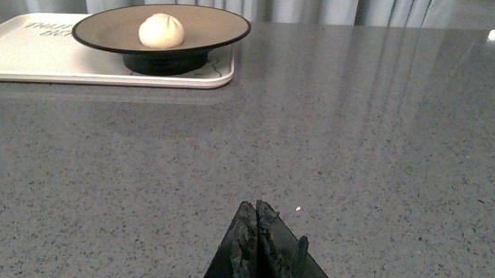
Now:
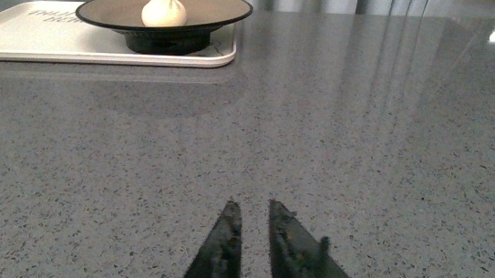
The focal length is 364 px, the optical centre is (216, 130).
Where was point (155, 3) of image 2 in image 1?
[152, 21]
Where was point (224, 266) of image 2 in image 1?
on the gripper
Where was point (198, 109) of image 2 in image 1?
[195, 137]
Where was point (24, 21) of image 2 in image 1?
[20, 35]
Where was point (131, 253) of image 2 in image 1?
out of view
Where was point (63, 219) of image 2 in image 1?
[59, 264]
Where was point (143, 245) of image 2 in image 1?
out of view
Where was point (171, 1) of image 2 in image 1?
[169, 19]
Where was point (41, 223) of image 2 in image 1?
[37, 270]
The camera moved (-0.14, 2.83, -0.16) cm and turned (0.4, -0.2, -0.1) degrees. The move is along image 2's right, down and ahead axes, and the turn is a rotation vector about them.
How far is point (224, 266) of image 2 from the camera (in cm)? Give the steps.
Same point in image 1: it moves with the camera, so can't triangulate
Depth by eye ≈ 7.2 cm
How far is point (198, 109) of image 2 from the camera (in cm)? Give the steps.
Same point in image 1: (195, 137)
Lens distortion: small
Corrected for the turn = (195, 137) rotated by (-0.4, 0.2, 0.1) degrees = (196, 140)
Shift in y = 140 − 109 = 31 px
Pixels from centre = 140 − 130 = 10 px
Depth = (focal length × move down − pixels from centre × move ahead) ÷ shift = (364 × 2.83 − 10 × (-0.16)) ÷ 31 = (1030.12 − (-1.6)) ÷ 31 = 1031.72 ÷ 31 = 33.3 cm
